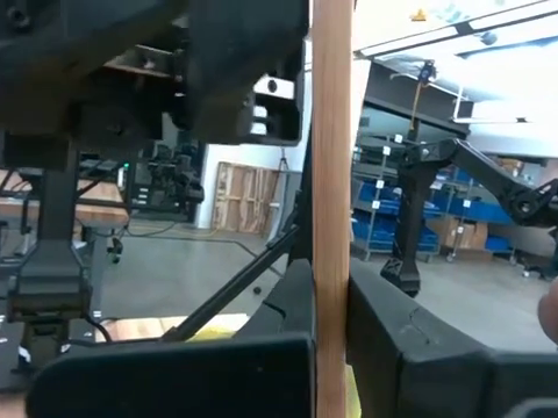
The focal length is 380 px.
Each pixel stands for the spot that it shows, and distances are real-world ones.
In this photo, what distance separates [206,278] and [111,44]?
341.9cm

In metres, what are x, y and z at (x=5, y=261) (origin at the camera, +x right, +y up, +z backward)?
(-1.748, -0.340, -2.511)

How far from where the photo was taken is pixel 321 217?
89 mm

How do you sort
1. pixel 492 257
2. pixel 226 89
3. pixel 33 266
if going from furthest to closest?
pixel 492 257 > pixel 33 266 > pixel 226 89

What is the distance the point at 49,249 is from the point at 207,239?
4.346 m

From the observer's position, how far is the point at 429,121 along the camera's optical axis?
220.71 inches

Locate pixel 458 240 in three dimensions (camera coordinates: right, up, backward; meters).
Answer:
(2.767, -0.492, -5.602)

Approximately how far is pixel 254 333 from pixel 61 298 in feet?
1.675

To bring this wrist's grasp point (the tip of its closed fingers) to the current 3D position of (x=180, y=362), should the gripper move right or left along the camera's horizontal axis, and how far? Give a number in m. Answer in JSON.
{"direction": "left", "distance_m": 0.027}

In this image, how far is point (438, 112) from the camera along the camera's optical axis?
5.627 m

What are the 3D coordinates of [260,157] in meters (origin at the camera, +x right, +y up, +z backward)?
(-0.236, 0.705, -5.192)

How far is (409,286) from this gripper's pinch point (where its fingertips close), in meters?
0.688

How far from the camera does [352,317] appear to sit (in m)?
0.086

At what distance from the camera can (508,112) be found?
5174 mm

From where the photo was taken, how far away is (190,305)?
2787mm

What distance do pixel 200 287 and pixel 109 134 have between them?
10.314ft

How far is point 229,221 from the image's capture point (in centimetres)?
521.4

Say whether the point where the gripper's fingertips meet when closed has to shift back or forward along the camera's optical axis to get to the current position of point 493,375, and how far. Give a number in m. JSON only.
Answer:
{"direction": "back", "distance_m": 0.073}

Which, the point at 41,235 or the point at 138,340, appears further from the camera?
the point at 138,340

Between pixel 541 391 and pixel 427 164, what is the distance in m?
0.640

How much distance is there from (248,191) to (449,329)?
5165 mm

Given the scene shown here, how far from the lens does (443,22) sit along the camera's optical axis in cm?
293.0

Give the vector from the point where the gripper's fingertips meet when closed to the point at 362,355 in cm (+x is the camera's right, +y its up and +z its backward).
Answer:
(0.0, -1.2, 2.9)

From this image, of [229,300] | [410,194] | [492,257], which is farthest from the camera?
[492,257]

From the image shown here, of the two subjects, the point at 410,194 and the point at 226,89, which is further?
the point at 410,194

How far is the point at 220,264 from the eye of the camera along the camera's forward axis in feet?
12.738

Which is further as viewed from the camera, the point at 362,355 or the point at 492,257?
the point at 492,257
